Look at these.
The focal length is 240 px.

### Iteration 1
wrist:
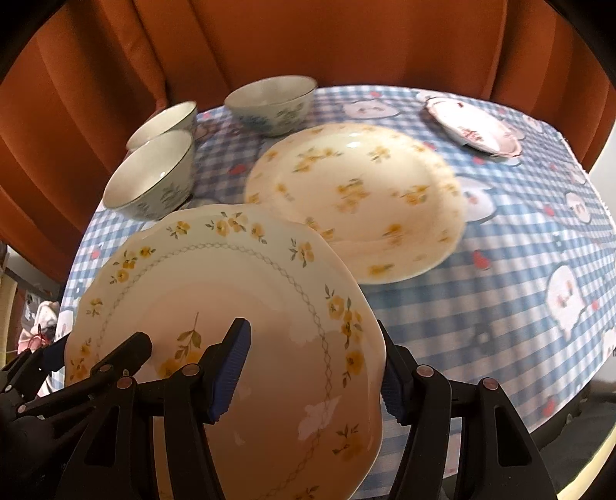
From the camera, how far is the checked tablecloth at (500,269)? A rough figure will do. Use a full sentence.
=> The depth of the checked tablecloth at (500,269) is 18 cm.

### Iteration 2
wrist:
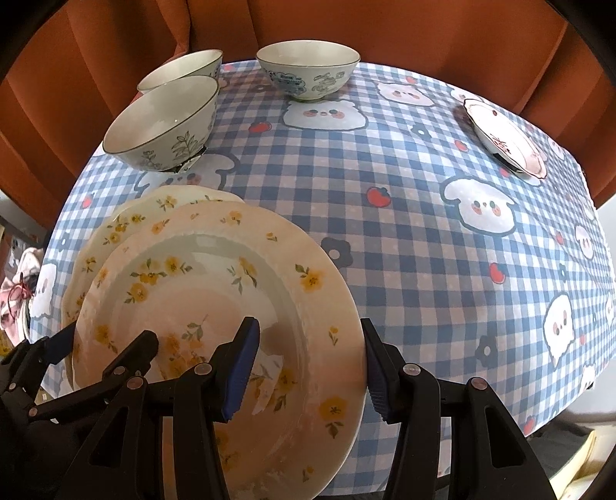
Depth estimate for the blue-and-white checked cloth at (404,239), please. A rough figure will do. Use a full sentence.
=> From where the picture was taken, the blue-and-white checked cloth at (404,239) is about 19 cm away.
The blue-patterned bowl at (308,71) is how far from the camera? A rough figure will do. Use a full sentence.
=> The depth at the blue-patterned bowl at (308,71) is 18 cm.
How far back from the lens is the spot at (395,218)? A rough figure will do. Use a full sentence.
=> Judging by eye, the spot at (395,218) is 19 cm from the camera.
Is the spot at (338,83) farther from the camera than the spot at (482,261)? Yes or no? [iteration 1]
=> Yes

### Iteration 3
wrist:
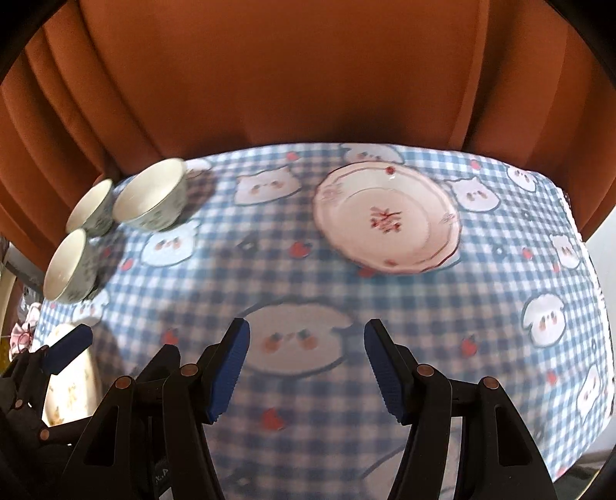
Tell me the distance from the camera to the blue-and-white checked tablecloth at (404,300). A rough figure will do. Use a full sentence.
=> Judging by eye, the blue-and-white checked tablecloth at (404,300) is 23 cm from the camera.
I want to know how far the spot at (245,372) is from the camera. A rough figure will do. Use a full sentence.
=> The distance between the lens and the spot at (245,372) is 20 cm.
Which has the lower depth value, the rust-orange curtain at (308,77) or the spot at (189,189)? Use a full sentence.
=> Of the spot at (189,189) and the rust-orange curtain at (308,77), the one nearer the lens is the rust-orange curtain at (308,77).

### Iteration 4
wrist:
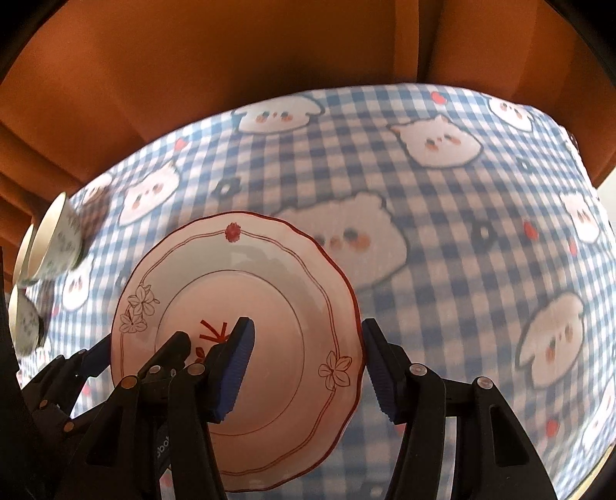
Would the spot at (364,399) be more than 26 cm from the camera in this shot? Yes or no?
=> No
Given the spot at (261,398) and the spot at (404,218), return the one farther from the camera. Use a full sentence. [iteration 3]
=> Given the spot at (261,398) and the spot at (404,218), the farther one from the lens is the spot at (404,218).
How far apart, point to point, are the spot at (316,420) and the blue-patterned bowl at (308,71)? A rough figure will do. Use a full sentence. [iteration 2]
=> The 3D distance between the spot at (316,420) and the blue-patterned bowl at (308,71) comes to 28 cm.

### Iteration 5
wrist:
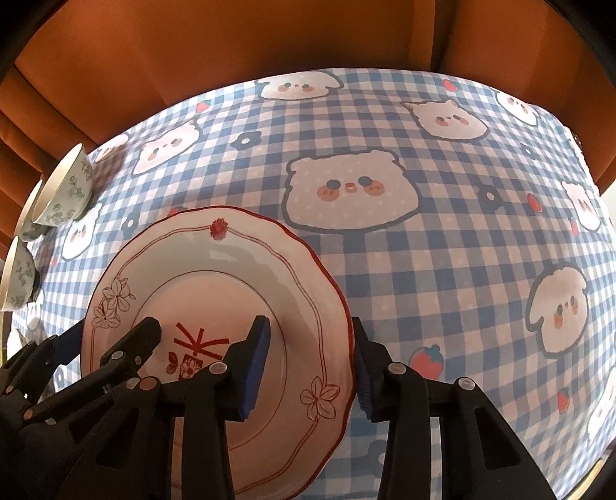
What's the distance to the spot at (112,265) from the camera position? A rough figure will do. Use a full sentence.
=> From the viewpoint of this photo, the spot at (112,265) is 12 cm away.
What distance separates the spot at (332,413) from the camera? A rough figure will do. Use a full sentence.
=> The distance between the lens and the spot at (332,413) is 8 cm.
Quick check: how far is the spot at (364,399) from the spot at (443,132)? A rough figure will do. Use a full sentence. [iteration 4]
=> Between the spot at (364,399) and the spot at (443,132), the distance is 26 cm.

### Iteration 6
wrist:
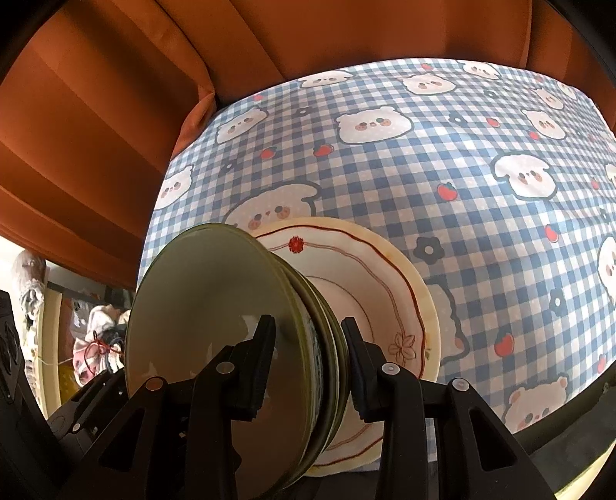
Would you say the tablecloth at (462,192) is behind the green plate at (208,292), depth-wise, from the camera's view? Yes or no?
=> Yes
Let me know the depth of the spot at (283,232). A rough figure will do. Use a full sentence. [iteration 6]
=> From the lens, the spot at (283,232) is about 18 cm away.
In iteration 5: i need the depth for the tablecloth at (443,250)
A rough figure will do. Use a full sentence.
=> The distance from the camera to the tablecloth at (443,250) is 14 cm.
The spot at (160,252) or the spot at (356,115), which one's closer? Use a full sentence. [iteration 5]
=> Out of the spot at (356,115) and the spot at (160,252), closest to the camera is the spot at (160,252).
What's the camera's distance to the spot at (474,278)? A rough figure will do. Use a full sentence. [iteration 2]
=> From the lens, the spot at (474,278) is about 18 cm away.
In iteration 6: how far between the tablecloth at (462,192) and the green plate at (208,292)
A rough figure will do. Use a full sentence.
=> Measured point to point, the tablecloth at (462,192) and the green plate at (208,292) are 25 cm apart.
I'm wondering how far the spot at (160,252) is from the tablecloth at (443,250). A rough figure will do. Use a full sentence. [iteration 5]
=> The real-world distance between the tablecloth at (443,250) and the spot at (160,252) is approximately 19 cm.
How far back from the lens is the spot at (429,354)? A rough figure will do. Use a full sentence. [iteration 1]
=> Looking through the camera, the spot at (429,354) is about 16 cm away.
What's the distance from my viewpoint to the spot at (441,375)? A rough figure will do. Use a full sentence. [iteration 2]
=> From where the picture was taken, the spot at (441,375) is about 15 cm away.
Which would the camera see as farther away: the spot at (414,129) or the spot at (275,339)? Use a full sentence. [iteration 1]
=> Between the spot at (275,339) and the spot at (414,129), the one that lies farther from the camera is the spot at (414,129).
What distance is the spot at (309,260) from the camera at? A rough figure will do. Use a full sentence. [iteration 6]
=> The depth at the spot at (309,260) is 18 cm.
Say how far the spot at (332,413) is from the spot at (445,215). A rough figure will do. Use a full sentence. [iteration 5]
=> The distance separating the spot at (332,413) and the spot at (445,215) is roughly 15 cm.
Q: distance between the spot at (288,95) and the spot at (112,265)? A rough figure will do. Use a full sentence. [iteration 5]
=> The actual distance between the spot at (288,95) and the spot at (112,265) is close to 25 cm.
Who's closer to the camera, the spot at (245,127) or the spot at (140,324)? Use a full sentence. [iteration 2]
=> When the spot at (245,127) and the spot at (140,324) are compared by distance to the camera, the closer is the spot at (140,324).
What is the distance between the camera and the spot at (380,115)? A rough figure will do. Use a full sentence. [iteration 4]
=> The spot at (380,115) has a depth from the camera of 22 cm.
